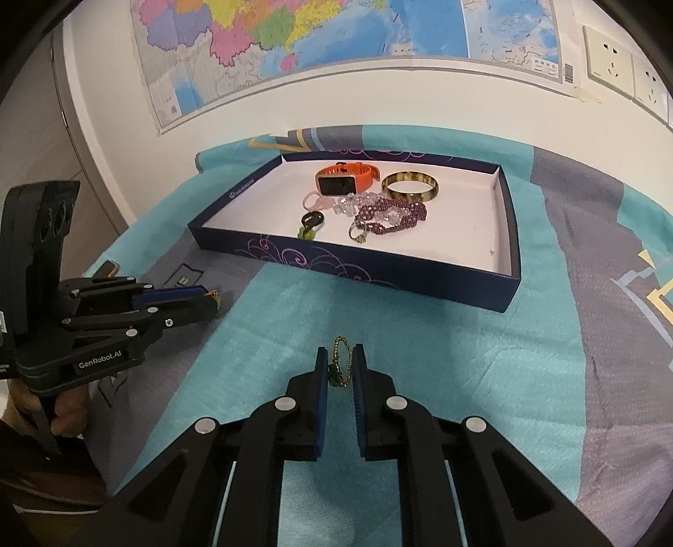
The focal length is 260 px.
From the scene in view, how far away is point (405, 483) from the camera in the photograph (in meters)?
0.05

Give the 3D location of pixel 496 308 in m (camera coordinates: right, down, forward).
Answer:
(0.100, 0.011, 0.140)

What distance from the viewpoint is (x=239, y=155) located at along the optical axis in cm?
45.5

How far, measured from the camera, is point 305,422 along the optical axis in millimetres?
75

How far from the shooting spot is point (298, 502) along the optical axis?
0.09m

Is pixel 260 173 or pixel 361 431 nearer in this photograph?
pixel 361 431

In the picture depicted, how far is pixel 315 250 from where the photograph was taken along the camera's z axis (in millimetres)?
176

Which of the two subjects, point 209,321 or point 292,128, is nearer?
point 209,321

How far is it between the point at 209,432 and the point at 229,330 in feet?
0.39

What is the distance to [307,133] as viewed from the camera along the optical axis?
37.3 cm

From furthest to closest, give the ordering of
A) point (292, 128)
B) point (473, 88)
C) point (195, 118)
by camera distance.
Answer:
point (195, 118) → point (292, 128) → point (473, 88)

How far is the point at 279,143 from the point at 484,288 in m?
0.43

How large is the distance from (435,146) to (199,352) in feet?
1.20

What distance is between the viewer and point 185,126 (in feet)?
1.55

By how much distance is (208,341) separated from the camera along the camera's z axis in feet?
0.56

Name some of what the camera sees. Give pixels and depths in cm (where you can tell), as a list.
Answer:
- map (337,37)
- tray (379,273): 16.6 cm

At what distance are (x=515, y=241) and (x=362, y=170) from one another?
20.2 centimetres

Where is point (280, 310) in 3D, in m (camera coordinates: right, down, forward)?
(-0.040, 0.013, 0.177)
